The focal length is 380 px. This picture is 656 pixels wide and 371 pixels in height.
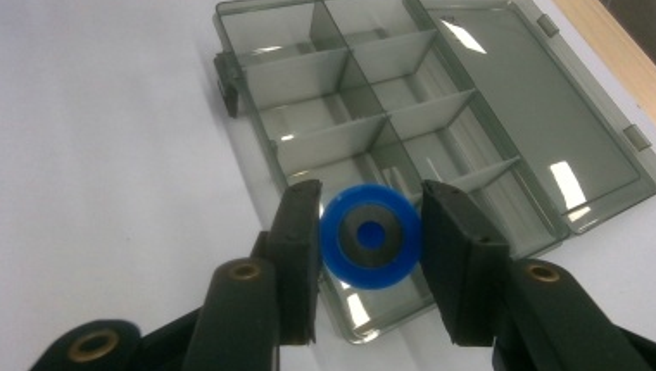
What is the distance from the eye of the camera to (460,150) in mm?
251

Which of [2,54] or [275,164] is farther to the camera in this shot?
[2,54]

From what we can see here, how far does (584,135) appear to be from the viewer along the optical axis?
0.28 metres

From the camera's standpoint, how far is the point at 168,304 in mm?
183

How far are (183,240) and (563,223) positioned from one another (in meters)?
0.20

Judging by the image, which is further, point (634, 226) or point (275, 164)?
point (634, 226)

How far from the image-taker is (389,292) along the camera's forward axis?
20.5cm

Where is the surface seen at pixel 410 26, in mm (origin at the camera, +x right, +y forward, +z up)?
(58, 261, 111)

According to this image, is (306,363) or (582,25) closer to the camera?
(306,363)

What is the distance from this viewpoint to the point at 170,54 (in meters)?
0.24

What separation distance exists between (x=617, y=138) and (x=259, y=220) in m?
0.27

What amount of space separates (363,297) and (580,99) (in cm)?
24.0

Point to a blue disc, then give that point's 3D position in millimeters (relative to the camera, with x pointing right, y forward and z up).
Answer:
[370,235], at (10, 89, -12)

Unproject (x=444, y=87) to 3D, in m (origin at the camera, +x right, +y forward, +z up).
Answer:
(0.080, 0.254, 0.067)

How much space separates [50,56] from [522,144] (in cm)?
31.1

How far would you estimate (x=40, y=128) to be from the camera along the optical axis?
0.21 m

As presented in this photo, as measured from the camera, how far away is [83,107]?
0.714 ft

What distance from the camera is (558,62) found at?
301mm
